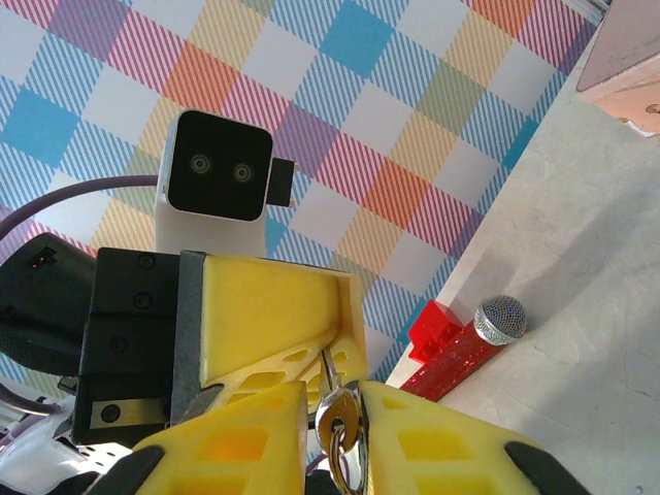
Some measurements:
Seen from the camera, the spot at pixel (x=243, y=289) lies at a depth of 0.101 metres.
A straight line from the spot at pixel (x=243, y=289) to the spot at pixel (x=254, y=29) would be 0.611 metres long.
The real-world distance between the spot at pixel (x=250, y=120) and the spot at pixel (x=252, y=278) is approximately 0.571 metres.
